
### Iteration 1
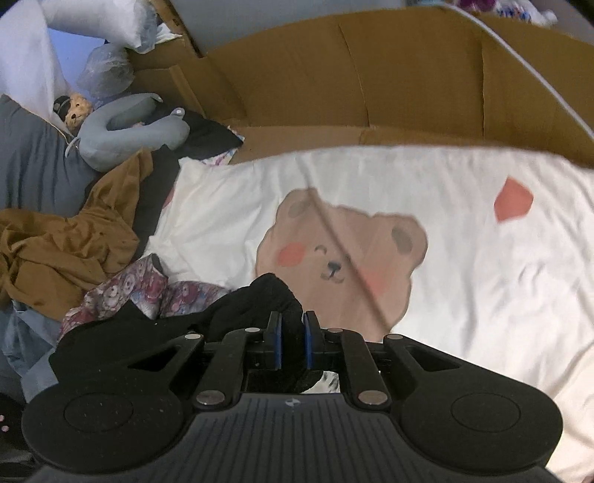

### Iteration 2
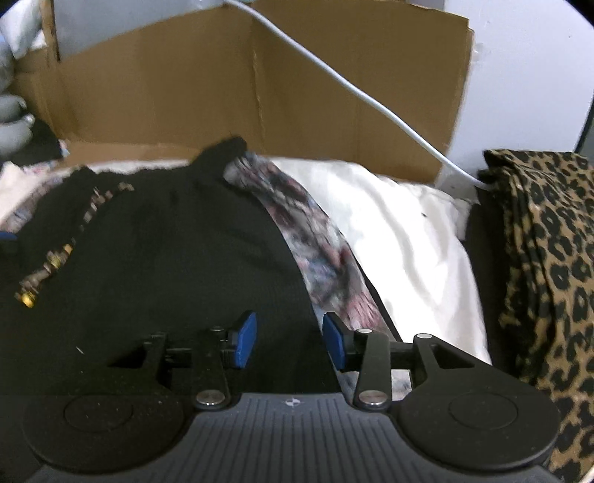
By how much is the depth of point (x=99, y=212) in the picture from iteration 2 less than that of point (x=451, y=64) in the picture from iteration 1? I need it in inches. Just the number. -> 1.8
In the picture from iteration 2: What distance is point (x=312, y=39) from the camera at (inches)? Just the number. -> 8.7
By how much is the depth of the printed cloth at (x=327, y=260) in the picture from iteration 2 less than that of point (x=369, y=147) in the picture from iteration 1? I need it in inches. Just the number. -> 7.8
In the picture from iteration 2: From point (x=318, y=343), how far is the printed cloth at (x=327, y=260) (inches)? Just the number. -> 2.5
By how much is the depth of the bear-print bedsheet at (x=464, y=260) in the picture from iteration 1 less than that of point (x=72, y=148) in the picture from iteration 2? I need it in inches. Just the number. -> 7.3
